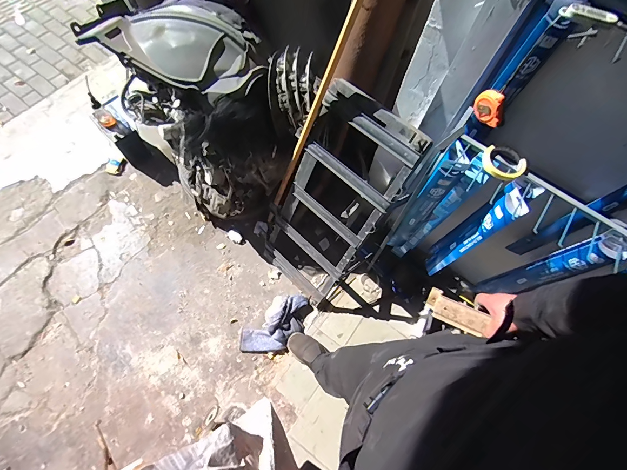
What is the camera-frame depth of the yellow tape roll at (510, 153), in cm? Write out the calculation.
Edge pixels: (481, 163), (527, 163)
Actual size parallel to the image plane ≈ 10.8 cm
Apparent size = 527 - 481 = 46 px
Focal length ≈ 310 px
Depth = focal length * actual size / apparent size = 310 * 10.8 / 46 = 72.8 cm
